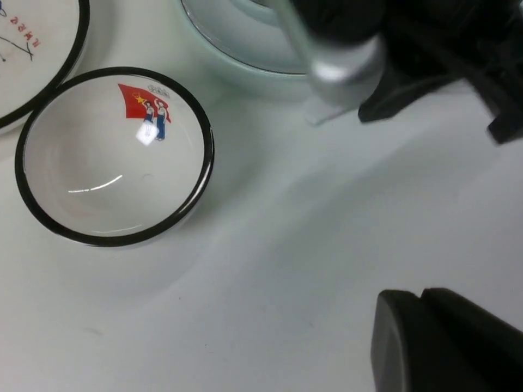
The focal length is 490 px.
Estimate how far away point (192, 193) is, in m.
0.27
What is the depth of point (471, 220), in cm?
32.7
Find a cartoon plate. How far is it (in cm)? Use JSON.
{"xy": [116, 148], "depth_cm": 32.9}
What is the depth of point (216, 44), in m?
0.36
